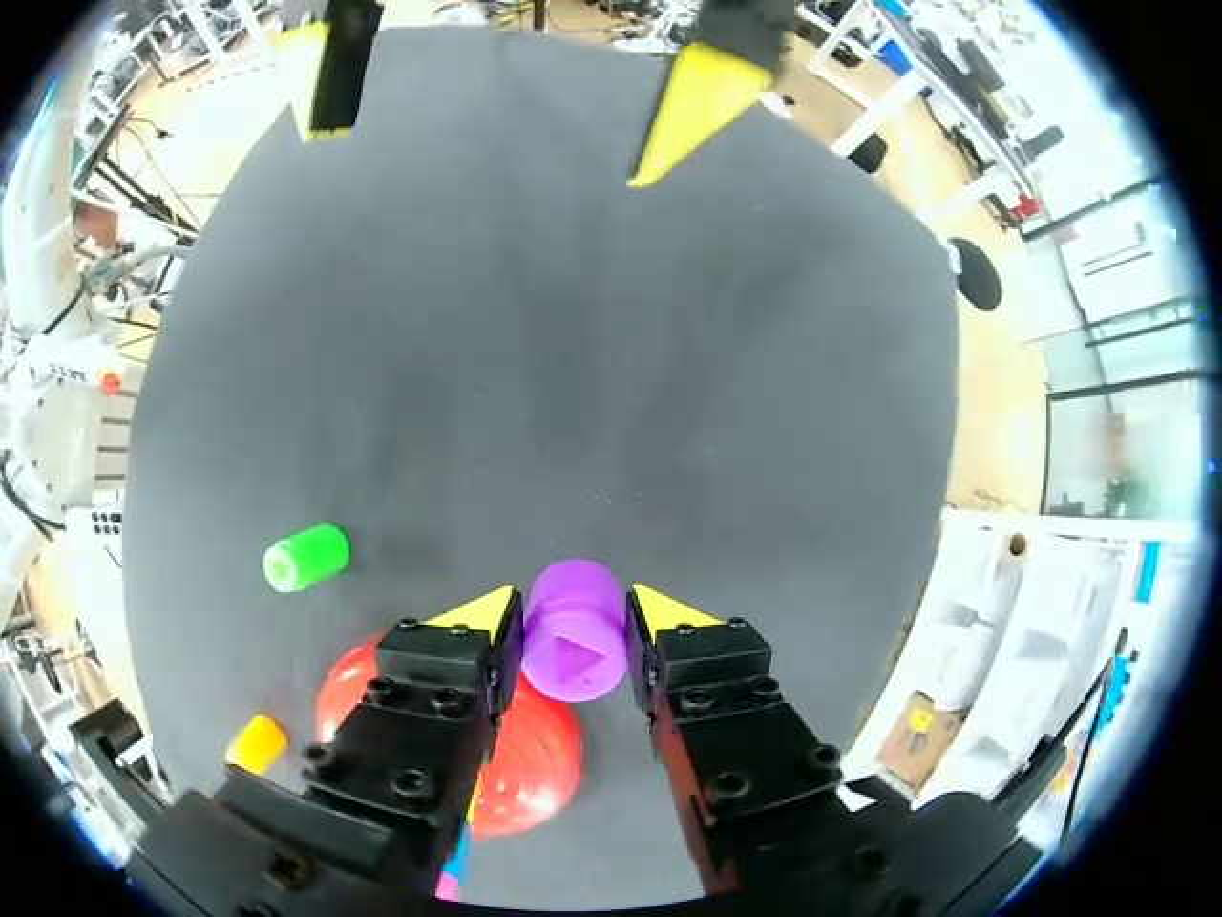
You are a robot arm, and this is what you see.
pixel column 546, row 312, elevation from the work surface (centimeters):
0.0
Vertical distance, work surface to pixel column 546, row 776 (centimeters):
2.6
